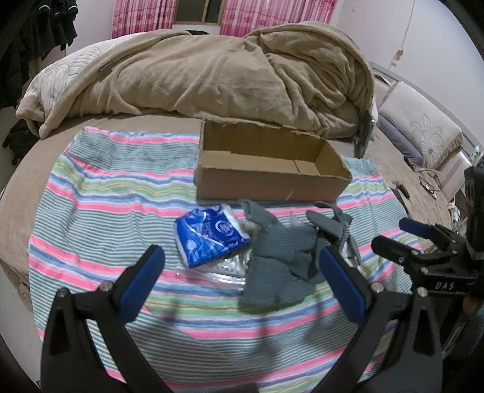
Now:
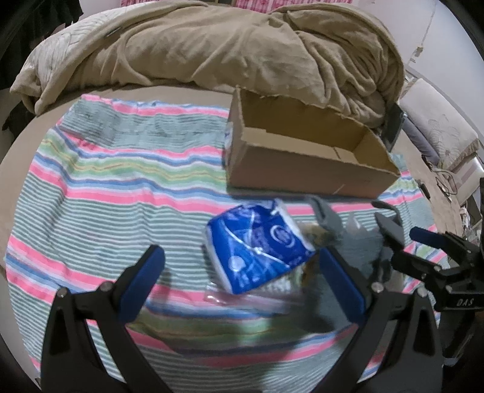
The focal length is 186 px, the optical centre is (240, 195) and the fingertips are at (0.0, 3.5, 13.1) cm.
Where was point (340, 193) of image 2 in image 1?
[294, 199]
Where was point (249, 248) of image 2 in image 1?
[199, 235]
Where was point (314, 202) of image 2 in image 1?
[245, 204]
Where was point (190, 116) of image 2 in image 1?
[170, 144]
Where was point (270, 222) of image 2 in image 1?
[216, 219]
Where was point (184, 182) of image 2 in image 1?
[164, 196]
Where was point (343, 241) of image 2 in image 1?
[270, 231]
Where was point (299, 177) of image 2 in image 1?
[249, 188]
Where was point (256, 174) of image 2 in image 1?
[214, 187]
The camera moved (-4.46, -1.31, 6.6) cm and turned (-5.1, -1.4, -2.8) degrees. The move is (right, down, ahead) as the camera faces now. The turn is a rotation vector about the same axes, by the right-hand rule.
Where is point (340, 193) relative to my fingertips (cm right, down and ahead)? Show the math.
Match in image 1: (294, 199)
Lens distortion: too large to triangulate
Depth by eye ≈ 23.2 cm
Right of the camera ≈ 13.8 cm
Down from the camera ≈ -0.3 cm
Offset = (right, down, depth) − fingertips = (13.8, -0.3, 23.2) − (0.0, 3.5, 13.1) = (13.8, -3.8, 10.1) cm
Between the fingers? no
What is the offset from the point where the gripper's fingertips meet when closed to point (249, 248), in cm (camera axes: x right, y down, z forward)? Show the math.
Match in image 1: (199, 235)
Lens distortion: small
With the camera's turn undone = (199, 235) rotated by (5.1, 1.4, 2.8) degrees = (203, 216)
Disparity in x = 203 − 249 = -46 px
Pixels from centre = 203 − 240 = -37 px
Depth = (focal length × move right − pixels from centre × move ahead) ÷ disparity = (186 × (-4.46) − (-37) × 6.6) ÷ (-46) = (-829.56 − (-244.2)) ÷ (-46) = -585.36 ÷ (-46) = 12.7 cm
Right of the camera ≈ 0.6 cm
Down from the camera ≈ 3.8 cm
Offset = (right, down, depth) − fingertips = (0.6, 3.8, 12.7) − (0.0, 3.5, 13.1) = (0.6, 0.3, -0.4) cm
Between the fingers? yes
